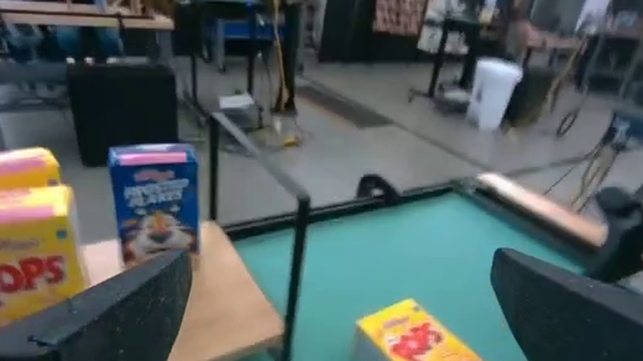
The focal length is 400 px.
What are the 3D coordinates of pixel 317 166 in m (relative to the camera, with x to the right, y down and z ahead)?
(-0.036, -0.107, 3.102)

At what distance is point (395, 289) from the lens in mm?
482

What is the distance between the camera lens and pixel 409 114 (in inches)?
180.58

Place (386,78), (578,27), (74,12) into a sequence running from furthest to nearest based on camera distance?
(386,78) → (578,27) → (74,12)

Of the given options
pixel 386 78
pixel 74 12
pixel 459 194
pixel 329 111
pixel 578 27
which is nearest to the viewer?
pixel 459 194

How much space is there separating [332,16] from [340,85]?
126.7 cm

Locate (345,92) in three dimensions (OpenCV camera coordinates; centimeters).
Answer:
(30.1, -111.6, 514.7)

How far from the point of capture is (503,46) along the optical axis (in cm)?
466.5

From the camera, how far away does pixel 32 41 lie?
2.570 metres

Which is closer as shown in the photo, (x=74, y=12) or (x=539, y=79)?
(x=74, y=12)

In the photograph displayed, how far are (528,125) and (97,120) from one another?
14.321 feet

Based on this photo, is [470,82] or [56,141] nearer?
[56,141]

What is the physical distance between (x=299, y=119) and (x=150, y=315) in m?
4.003

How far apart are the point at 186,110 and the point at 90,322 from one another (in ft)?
12.346

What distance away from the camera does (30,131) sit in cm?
281.1

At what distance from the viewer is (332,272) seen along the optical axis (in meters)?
0.497

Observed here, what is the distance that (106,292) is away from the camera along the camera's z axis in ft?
0.247

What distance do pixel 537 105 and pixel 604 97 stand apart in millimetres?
1603

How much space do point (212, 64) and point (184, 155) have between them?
4768mm

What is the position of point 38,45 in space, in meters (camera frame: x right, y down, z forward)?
(-1.875, -0.898, 2.602)

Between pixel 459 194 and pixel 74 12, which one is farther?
pixel 74 12

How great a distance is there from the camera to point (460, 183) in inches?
29.66

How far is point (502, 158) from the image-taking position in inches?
143.94
